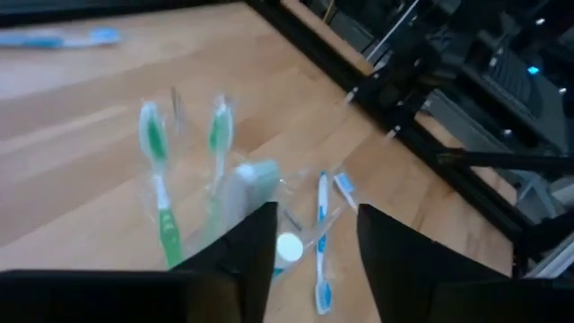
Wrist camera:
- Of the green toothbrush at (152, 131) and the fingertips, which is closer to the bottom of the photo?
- the fingertips
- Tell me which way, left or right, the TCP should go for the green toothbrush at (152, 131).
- left
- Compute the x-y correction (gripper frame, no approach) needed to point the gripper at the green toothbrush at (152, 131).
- left 2.4 in, then up 1.2 in
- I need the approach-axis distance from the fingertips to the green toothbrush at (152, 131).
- ~0.4 in
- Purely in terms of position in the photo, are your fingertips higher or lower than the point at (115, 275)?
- higher
